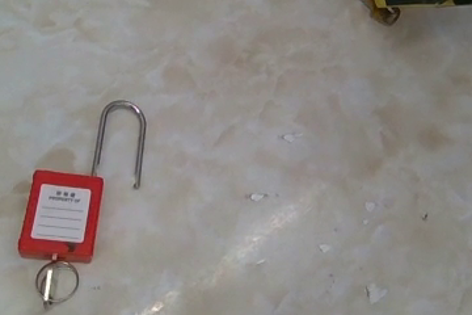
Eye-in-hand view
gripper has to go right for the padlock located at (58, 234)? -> Nope
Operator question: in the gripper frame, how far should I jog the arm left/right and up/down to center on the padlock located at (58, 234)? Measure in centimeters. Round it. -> Left 10 cm, then down 11 cm
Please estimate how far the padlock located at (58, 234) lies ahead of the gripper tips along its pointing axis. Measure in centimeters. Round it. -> 15 cm
